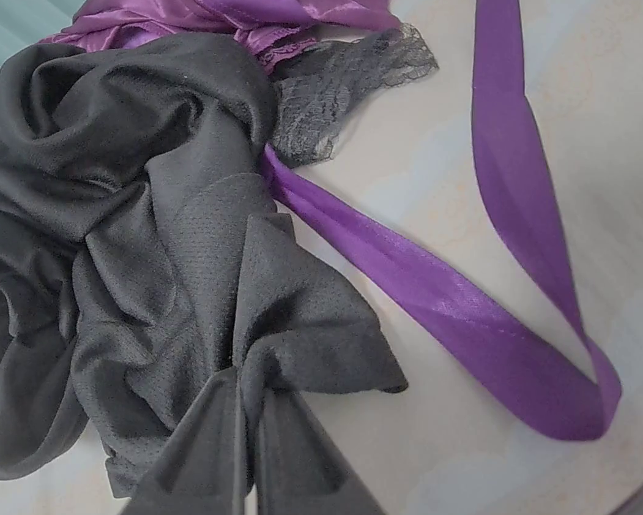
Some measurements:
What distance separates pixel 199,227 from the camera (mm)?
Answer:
99 mm.
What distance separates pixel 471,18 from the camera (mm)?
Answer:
112 mm.
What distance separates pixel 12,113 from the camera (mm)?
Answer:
97 mm.
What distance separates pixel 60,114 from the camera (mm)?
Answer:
114 mm.
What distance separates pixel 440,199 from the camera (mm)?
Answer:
96 mm.
